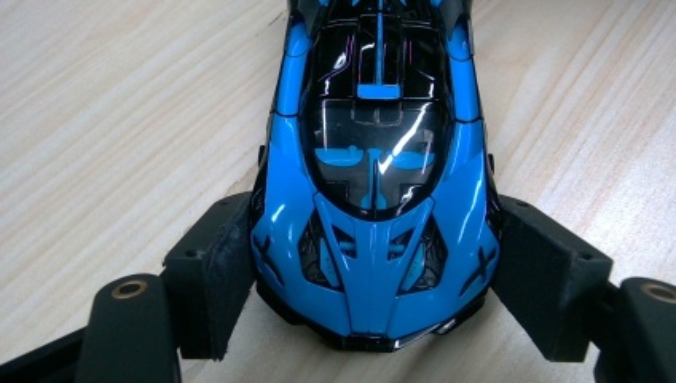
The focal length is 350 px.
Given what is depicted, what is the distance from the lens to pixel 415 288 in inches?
3.05

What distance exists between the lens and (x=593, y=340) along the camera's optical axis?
2.48 inches

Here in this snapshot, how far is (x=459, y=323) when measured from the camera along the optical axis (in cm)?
8.0

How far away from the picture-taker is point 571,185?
0.373 feet

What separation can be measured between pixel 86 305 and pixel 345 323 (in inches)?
3.99

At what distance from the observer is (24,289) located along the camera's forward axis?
128 millimetres

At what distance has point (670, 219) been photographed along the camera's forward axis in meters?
0.105

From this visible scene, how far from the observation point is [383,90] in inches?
3.47

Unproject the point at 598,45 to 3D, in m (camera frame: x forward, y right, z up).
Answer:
(0.135, 0.103, 0.058)

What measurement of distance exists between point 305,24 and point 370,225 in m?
0.063

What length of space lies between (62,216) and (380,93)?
137 mm

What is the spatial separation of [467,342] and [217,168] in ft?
0.352

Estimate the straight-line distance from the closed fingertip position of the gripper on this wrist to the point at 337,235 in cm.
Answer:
3.4

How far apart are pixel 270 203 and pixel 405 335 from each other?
0.044 m

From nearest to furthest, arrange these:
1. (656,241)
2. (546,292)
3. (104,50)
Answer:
(546,292) → (656,241) → (104,50)

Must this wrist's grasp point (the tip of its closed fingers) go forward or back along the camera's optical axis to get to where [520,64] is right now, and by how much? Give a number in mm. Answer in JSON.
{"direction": "forward", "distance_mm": 23}

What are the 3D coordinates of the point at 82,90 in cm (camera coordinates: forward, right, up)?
(16.9, -12.6, 5.0)

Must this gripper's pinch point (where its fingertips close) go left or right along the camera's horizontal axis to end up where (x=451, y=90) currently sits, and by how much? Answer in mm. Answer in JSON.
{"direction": "right", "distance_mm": 20}

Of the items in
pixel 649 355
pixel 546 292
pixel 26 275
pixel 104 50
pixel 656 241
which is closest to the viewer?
pixel 649 355

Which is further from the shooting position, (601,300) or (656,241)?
(656,241)

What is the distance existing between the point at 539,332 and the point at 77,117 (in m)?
0.198

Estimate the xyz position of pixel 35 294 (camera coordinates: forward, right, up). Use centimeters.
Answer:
(12.6, -11.1, -3.8)

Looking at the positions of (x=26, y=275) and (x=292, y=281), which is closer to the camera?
(x=292, y=281)

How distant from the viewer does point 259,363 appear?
0.106 m

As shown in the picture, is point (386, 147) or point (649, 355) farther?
point (386, 147)

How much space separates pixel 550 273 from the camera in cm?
6.8

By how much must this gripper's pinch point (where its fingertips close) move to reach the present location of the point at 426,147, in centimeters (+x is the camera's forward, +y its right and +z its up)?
(-2.8, 1.2, 1.8)
